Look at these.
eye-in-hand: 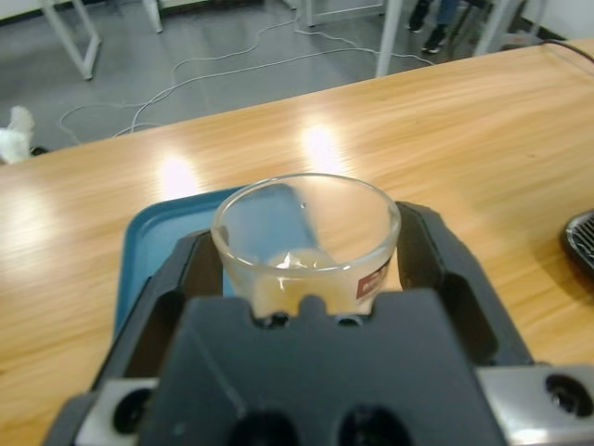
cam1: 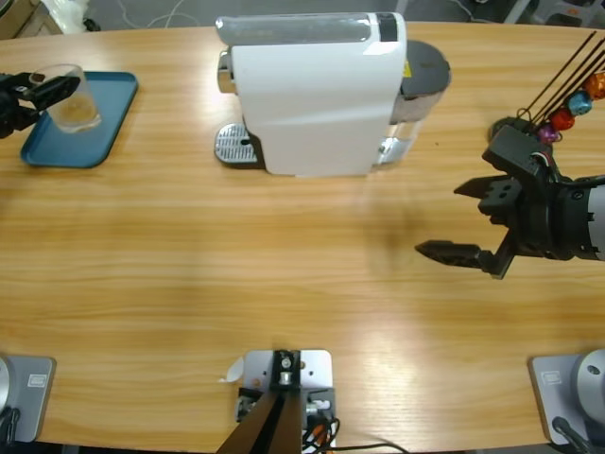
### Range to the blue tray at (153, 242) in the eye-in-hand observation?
26.5 centimetres

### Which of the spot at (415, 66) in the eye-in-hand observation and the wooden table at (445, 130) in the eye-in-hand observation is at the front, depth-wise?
the wooden table at (445, 130) in the eye-in-hand observation

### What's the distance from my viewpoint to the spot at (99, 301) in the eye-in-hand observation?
23.3 centimetres

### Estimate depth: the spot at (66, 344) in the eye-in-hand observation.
21.4 centimetres

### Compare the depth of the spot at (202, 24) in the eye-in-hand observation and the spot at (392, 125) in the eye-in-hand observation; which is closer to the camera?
the spot at (392, 125) in the eye-in-hand observation

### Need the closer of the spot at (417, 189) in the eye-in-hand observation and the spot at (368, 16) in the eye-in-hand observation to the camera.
the spot at (417, 189) in the eye-in-hand observation

